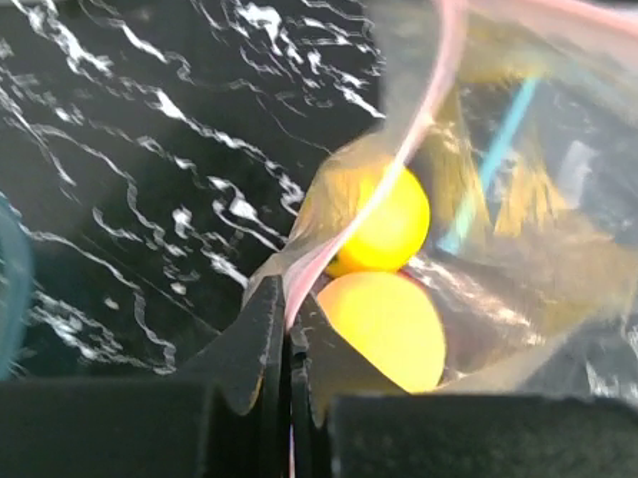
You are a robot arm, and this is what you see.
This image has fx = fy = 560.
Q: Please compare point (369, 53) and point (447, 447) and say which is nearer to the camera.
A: Point (447, 447).
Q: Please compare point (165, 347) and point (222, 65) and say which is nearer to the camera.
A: Point (165, 347).
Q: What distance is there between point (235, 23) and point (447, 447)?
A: Roughly 51.2 centimeters.
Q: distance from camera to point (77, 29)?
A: Roughly 46.5 centimeters.
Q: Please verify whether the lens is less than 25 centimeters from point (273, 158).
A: Nope.
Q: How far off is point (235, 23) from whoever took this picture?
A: Roughly 49.4 centimeters.
